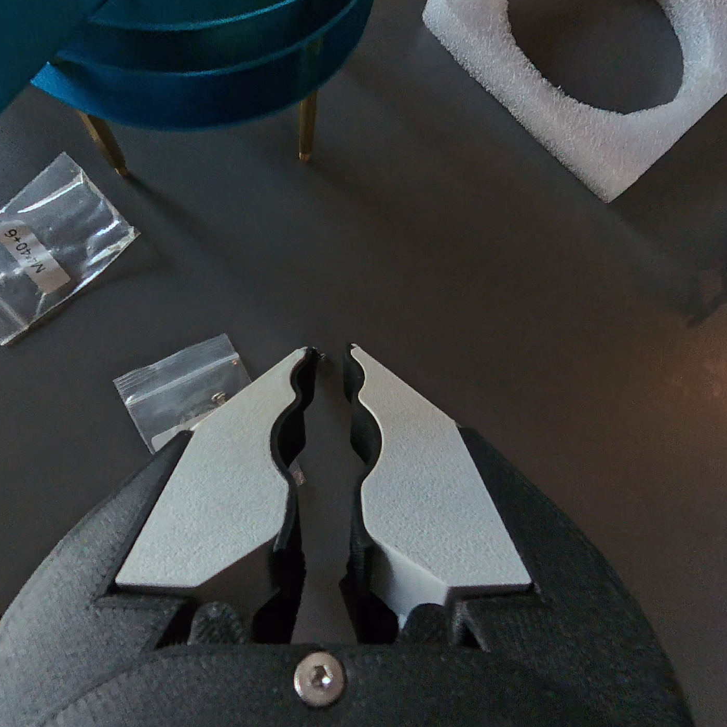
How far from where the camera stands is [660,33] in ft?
0.727

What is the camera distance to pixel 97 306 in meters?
0.145

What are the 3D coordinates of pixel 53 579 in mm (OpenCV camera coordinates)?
(-49, 34, 60)

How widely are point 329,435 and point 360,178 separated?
105 millimetres

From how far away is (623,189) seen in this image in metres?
0.185

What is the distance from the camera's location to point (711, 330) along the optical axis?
0.188 m

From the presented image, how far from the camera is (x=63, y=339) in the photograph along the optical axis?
14.0cm

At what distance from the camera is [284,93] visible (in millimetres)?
121

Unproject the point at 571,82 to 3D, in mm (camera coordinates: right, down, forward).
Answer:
(92, -126, 206)

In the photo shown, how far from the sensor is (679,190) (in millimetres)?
202

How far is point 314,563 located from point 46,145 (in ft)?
0.605

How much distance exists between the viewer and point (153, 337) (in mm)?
146

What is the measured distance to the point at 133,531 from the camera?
0.068 meters

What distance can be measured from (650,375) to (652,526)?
0.059m

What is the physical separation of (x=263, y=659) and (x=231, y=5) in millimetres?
123

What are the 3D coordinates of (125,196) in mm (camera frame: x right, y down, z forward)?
(-92, -63, 156)

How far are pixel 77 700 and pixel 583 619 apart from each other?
0.066m
